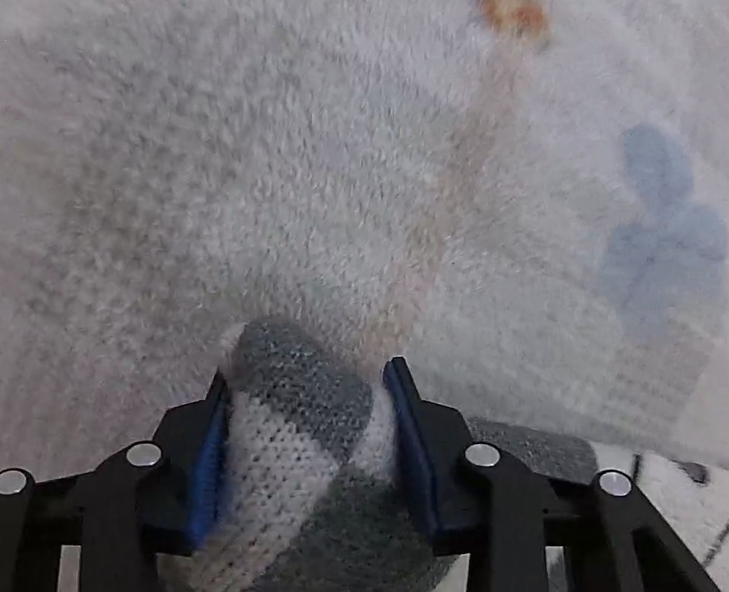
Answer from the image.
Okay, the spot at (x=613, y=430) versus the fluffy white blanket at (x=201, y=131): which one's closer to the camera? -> fluffy white blanket at (x=201, y=131)
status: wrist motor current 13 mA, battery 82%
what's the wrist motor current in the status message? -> the wrist motor current is 13 mA.
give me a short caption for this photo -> gripper jaws around a fold of checked cloth
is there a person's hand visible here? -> no, no hand in view
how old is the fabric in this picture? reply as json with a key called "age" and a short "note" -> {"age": null, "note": "can't tell the age from a photo"}
